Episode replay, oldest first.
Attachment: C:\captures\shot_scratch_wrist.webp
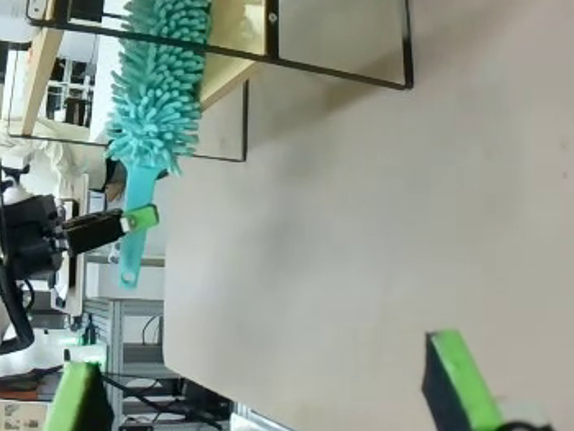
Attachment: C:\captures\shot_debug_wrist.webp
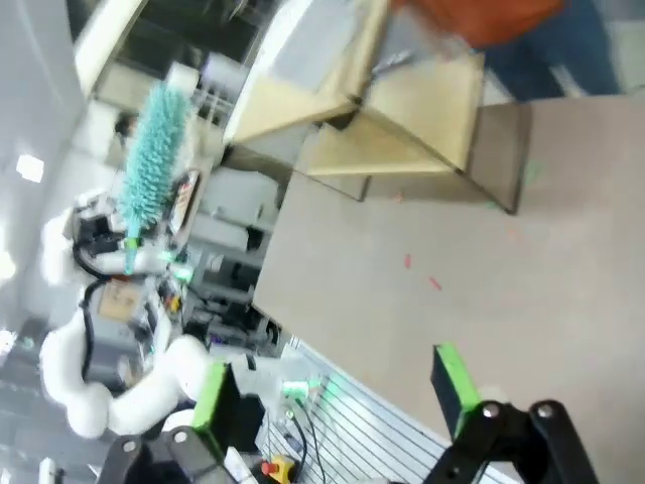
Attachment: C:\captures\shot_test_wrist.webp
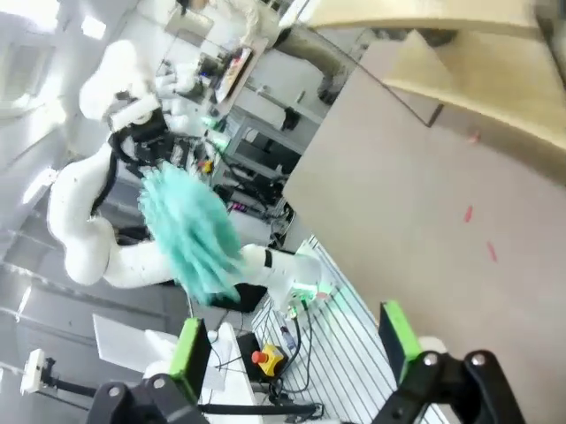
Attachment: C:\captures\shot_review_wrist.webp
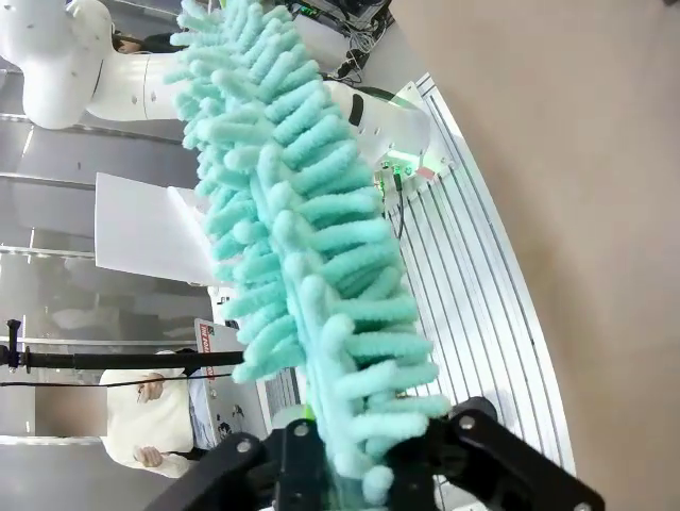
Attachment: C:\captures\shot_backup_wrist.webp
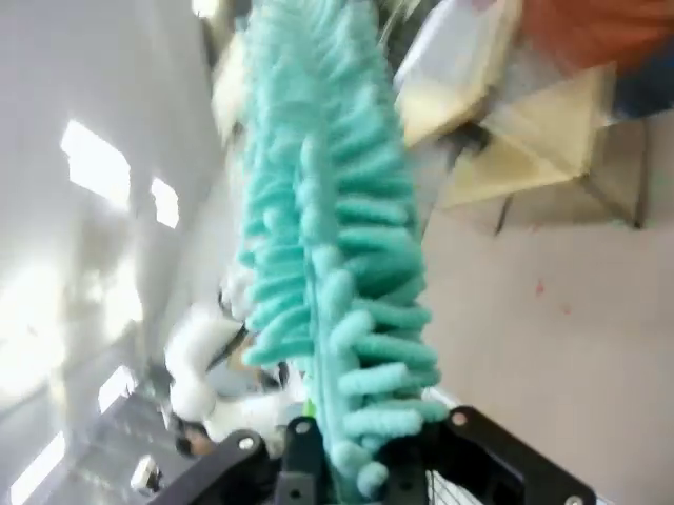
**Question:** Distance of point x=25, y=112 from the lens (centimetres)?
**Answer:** 126.2

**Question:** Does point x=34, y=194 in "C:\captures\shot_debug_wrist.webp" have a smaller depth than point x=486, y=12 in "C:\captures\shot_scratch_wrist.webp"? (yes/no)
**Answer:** no

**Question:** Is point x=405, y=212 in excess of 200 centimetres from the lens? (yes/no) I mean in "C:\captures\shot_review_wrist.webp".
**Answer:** no

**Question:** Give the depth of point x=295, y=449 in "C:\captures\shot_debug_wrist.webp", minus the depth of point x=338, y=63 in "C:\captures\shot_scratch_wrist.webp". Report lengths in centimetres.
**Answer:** 28.5

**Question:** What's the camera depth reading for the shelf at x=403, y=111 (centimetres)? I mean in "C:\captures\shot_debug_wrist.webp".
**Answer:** 55.6

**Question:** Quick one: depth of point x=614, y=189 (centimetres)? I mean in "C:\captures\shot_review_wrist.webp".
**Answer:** 34.6

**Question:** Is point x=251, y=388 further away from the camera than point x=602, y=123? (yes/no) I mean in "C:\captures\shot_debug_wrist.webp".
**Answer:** yes

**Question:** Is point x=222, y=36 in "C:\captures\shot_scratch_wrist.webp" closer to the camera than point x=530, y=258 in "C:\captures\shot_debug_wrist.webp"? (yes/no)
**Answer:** no

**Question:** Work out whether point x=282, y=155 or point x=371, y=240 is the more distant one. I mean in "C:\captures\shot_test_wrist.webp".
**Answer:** point x=282, y=155

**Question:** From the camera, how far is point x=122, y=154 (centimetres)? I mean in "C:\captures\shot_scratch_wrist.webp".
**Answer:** 61.9

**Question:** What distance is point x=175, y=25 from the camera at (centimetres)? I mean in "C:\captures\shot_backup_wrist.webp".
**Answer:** 234.3

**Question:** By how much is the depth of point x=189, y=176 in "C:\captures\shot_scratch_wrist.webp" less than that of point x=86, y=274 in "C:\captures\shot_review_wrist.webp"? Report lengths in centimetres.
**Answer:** 127.1

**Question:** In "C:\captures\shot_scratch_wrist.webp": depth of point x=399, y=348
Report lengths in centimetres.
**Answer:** 55.1

